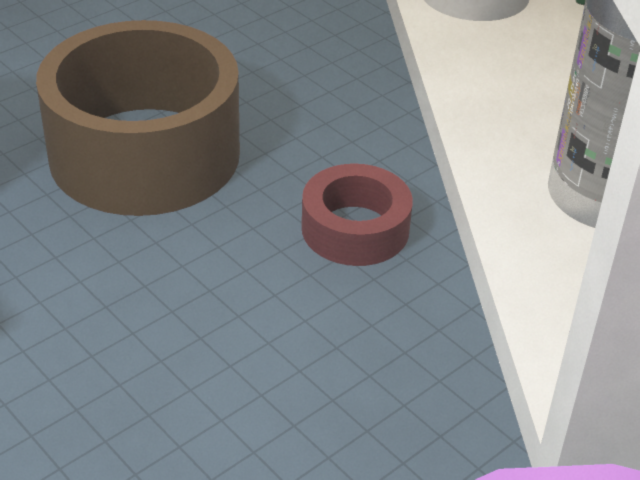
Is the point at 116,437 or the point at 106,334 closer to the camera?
the point at 116,437

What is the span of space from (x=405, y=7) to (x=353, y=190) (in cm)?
15.9

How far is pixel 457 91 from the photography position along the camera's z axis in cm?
60.0

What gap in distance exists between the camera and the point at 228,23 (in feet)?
2.21

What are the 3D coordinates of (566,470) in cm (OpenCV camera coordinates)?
(4.7, 4.4, 22.1)

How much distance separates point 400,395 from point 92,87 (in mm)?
232

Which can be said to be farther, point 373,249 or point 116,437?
point 373,249

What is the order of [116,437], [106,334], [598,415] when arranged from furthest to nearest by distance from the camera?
1. [106,334]
2. [116,437]
3. [598,415]

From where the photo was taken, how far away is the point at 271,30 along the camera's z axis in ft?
2.20

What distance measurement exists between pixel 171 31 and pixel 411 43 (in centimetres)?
13.5

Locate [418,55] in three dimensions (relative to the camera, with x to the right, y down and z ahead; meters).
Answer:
(0.053, -0.098, 0.624)

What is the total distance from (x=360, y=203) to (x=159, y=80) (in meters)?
0.13

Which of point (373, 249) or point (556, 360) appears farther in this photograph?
point (373, 249)

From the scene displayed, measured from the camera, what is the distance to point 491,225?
1.715 ft

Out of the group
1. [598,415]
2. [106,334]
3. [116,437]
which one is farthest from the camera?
[106,334]

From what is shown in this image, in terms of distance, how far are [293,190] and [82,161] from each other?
0.10 metres

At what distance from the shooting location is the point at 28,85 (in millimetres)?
621

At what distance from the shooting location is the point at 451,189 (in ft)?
1.82

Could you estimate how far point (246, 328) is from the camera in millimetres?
494

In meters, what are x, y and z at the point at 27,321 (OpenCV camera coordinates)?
(-0.123, 0.034, 0.493)

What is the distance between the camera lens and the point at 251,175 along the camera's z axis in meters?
0.57

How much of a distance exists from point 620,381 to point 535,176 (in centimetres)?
18.3

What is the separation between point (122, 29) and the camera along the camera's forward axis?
57.6cm
